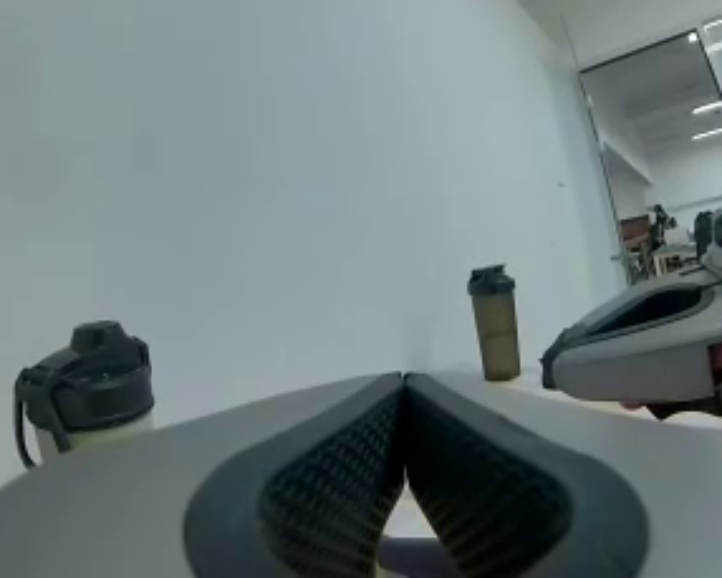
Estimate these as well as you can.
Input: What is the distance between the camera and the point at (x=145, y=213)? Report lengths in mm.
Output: It's about 489mm away.
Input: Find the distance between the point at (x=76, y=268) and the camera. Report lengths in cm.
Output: Approximately 43.5cm.
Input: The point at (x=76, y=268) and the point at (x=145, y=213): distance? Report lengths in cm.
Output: 11.4cm or so.
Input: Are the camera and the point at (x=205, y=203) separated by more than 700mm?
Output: no
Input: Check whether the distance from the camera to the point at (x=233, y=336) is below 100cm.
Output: yes
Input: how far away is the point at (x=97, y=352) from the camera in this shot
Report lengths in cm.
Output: 24.8cm.
